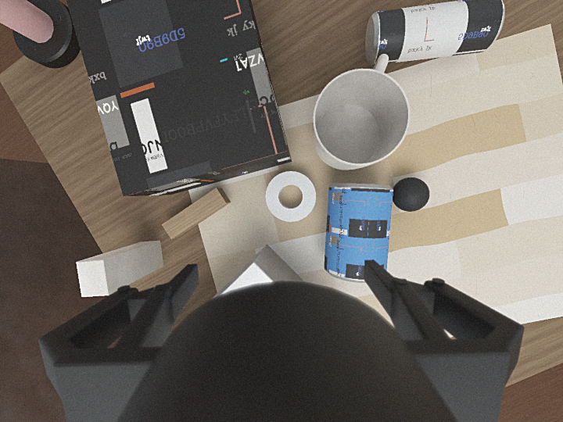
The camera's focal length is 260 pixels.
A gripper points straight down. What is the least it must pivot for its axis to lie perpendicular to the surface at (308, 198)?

About 0°.

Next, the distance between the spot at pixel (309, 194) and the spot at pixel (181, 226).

About 18 centimetres.

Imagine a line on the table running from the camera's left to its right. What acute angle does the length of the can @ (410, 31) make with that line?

About 4°.

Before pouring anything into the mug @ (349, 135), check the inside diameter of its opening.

About 9 centimetres.

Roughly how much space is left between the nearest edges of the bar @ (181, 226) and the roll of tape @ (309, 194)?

About 5 centimetres.

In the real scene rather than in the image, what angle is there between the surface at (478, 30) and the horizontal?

About 35°.

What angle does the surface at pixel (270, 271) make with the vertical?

About 0°.

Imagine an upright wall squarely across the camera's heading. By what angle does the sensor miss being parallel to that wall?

About 83°.

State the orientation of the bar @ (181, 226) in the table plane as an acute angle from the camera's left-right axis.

About 33°.

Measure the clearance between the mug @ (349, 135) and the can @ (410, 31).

About 1 centimetre.

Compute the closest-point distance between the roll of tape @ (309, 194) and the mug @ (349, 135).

About 3 centimetres.

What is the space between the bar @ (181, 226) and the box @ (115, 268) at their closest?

About 3 centimetres.

